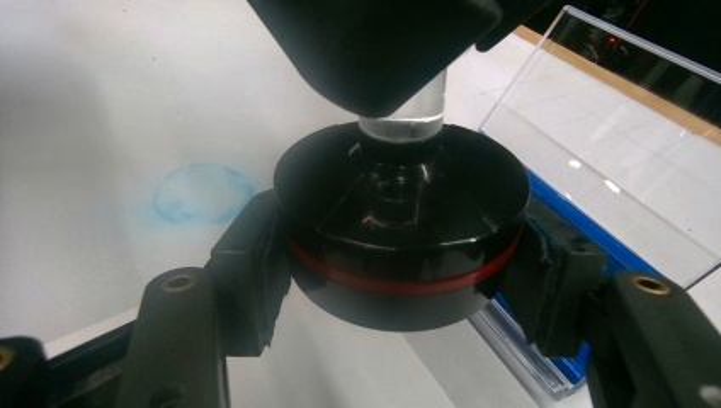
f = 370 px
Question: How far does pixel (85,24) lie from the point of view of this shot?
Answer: about 0.296 meters

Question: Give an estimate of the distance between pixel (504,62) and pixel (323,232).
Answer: about 0.363 meters

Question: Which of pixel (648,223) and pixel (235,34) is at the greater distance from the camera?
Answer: pixel (235,34)

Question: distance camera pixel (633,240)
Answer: about 0.215 meters

